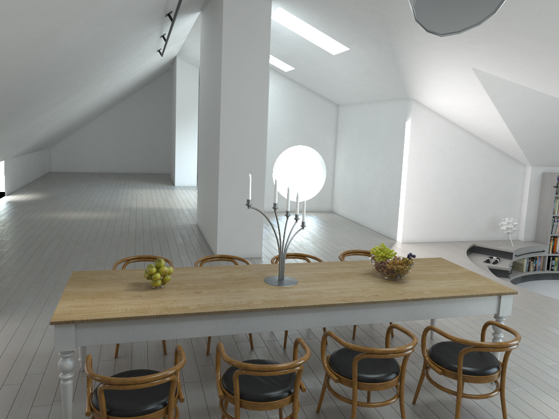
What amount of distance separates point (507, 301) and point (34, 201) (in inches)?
435

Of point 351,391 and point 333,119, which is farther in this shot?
point 333,119

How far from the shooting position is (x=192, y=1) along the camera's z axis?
7599mm

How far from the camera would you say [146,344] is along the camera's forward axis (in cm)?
437

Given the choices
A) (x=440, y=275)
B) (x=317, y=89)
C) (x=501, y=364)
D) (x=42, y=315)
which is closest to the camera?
(x=501, y=364)

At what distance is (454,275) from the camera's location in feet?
13.6

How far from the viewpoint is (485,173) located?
9200 millimetres

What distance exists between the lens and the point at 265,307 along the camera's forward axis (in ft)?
10.5

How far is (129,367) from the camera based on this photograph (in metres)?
3.94

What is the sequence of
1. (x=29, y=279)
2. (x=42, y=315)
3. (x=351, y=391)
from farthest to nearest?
(x=29, y=279) → (x=42, y=315) → (x=351, y=391)

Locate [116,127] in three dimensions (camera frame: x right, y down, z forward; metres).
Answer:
(-6.38, -2.62, 18.89)

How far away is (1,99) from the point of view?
18.4 feet

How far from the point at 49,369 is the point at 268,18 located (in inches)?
209

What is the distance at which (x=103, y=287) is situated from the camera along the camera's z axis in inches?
136

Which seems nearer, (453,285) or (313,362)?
(453,285)

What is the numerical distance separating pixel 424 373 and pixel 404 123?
237 inches

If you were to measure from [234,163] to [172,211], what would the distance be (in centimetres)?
445

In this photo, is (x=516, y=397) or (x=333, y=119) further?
(x=333, y=119)

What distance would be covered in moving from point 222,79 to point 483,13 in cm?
663

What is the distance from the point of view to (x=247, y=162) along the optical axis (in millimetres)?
7217

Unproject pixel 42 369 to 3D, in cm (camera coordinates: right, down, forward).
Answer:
(-189, 139, 386)

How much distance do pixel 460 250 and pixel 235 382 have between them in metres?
6.78

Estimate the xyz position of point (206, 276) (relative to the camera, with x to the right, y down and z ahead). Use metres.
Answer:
(-0.58, 0.64, 3.83)
